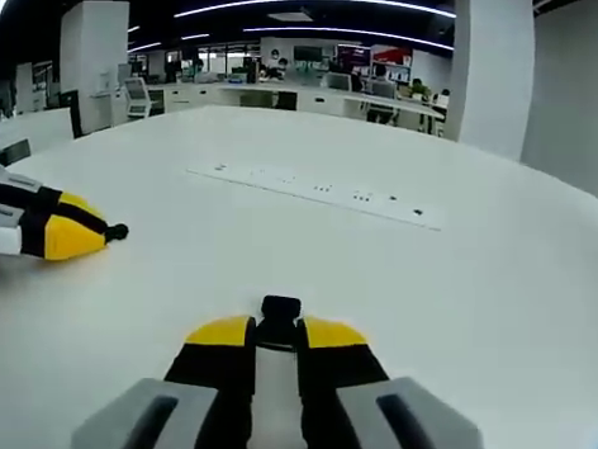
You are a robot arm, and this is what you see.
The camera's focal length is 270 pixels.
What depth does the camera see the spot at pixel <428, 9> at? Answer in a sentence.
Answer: Relative to the camera, the spot at pixel <428, 9> sits at a depth of 9.6 ft.
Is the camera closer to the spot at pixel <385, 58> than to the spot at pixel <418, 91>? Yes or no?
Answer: No.
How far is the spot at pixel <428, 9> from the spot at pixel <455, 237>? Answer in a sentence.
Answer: The Euclidean distance from the spot at pixel <428, 9> to the spot at pixel <455, 237> measures 15.8 ft.
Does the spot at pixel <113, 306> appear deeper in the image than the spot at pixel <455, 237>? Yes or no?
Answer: No.
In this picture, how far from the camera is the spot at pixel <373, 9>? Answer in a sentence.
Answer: The camera sees the spot at pixel <373, 9> at a depth of 12.1 ft.
